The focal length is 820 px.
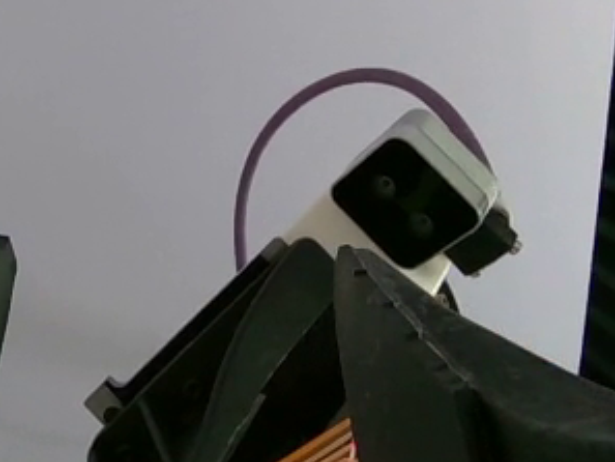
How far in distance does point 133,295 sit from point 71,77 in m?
0.21

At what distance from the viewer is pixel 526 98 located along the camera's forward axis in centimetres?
82.3

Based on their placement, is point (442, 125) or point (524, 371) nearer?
point (524, 371)

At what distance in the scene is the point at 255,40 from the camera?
720mm

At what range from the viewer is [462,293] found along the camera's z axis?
0.87m

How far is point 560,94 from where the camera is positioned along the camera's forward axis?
83.2cm

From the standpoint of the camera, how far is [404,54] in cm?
76.9

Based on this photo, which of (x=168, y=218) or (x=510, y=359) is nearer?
(x=510, y=359)

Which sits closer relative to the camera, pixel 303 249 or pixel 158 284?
pixel 303 249

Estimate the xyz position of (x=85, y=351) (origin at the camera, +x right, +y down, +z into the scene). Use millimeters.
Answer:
(-213, 115, 771)

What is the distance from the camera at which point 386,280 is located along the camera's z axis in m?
0.12

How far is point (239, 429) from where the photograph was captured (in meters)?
0.23

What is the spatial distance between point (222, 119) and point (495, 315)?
1.215 ft

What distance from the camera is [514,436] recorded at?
6.9 centimetres

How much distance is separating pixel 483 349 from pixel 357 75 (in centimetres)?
66.9

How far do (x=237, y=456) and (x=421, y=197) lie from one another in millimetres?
105

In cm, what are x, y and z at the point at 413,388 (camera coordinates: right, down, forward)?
(1.2, 1.8, 9.6)

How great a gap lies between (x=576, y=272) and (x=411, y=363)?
85.8 cm

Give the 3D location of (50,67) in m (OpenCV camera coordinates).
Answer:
(-0.221, -0.141, 0.673)

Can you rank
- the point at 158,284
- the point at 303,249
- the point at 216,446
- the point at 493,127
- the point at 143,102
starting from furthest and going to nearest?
1. the point at 493,127
2. the point at 158,284
3. the point at 143,102
4. the point at 303,249
5. the point at 216,446

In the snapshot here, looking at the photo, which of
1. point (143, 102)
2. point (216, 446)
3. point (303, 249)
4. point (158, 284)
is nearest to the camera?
point (216, 446)

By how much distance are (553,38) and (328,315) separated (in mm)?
628

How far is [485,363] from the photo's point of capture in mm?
93
